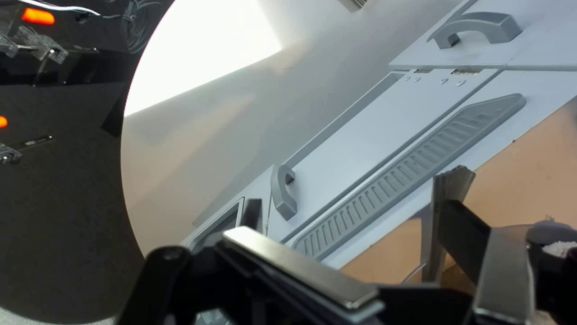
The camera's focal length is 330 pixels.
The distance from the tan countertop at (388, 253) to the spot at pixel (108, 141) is 1.460 m.
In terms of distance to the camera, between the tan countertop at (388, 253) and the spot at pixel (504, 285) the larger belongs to the tan countertop at (388, 253).
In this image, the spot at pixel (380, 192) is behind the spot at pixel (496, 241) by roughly 0.103 m.
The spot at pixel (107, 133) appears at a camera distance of 1.380 m.
